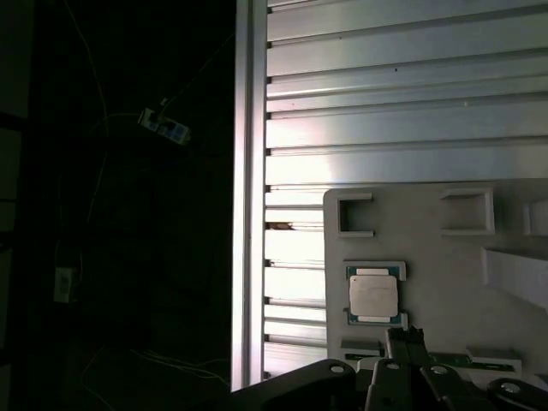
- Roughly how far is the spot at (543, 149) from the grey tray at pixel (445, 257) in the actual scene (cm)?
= 12.1
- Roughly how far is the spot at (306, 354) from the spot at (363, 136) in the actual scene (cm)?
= 22.6
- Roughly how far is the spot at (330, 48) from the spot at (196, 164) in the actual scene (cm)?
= 110.3
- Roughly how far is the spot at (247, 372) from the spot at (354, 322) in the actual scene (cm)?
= 13.2
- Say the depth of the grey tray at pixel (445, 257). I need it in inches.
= 11.8
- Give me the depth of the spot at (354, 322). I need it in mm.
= 316
